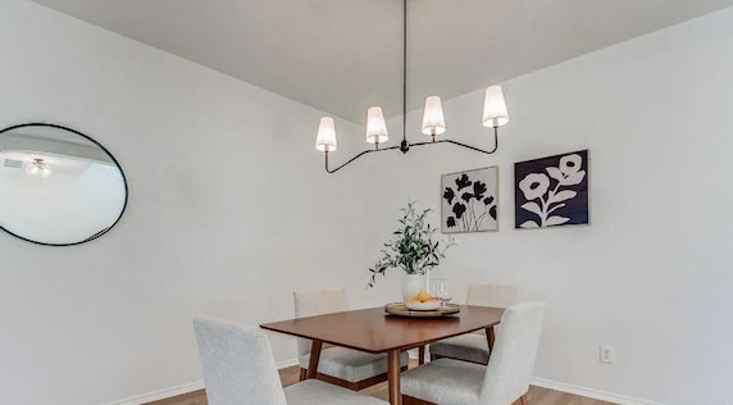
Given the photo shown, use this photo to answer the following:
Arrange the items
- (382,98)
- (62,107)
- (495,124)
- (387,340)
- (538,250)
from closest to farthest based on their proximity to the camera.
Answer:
(387,340)
(495,124)
(62,107)
(538,250)
(382,98)

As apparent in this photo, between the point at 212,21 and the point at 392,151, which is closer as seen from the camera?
the point at 212,21

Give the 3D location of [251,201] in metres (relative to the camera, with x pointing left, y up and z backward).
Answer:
(0.97, 0.00, -3.48)

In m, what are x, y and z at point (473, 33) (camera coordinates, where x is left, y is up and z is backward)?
(-0.71, 1.12, -2.70)

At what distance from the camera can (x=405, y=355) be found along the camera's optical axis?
246 cm

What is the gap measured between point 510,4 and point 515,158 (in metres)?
1.26

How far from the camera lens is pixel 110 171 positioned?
2710 millimetres

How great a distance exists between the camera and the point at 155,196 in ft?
9.57

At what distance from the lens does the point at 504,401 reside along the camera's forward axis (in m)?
1.76

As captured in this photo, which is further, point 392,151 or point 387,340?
point 392,151

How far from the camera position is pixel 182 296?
118 inches

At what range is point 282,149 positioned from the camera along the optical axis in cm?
375

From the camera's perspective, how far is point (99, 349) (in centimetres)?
259

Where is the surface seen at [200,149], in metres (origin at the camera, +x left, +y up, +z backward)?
(1.28, 0.41, -3.19)

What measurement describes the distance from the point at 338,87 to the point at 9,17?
7.06 ft

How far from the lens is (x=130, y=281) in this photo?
2.75 meters

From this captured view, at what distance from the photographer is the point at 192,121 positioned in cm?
316

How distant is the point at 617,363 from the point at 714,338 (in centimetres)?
57

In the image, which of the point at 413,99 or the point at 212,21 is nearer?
the point at 212,21

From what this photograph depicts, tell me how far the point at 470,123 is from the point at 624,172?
130cm

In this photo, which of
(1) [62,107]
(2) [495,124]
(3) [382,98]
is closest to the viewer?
(2) [495,124]

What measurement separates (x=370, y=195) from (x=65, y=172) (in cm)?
266

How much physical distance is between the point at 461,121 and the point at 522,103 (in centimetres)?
57
